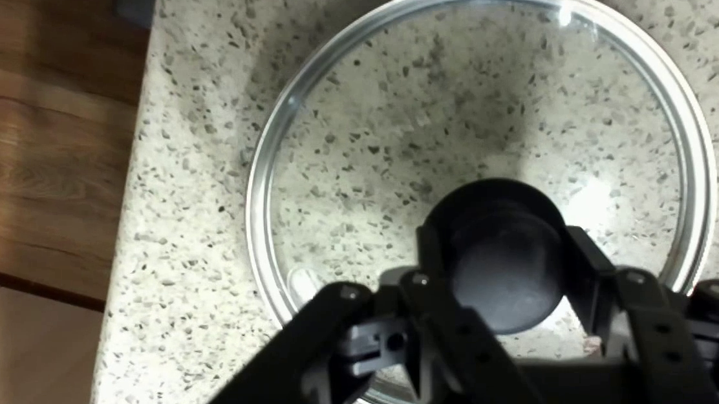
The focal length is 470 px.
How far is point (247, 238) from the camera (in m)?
0.205
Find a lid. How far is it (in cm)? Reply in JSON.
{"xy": [493, 79], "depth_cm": 19.1}
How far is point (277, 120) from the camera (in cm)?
19.3
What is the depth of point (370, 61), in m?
0.188
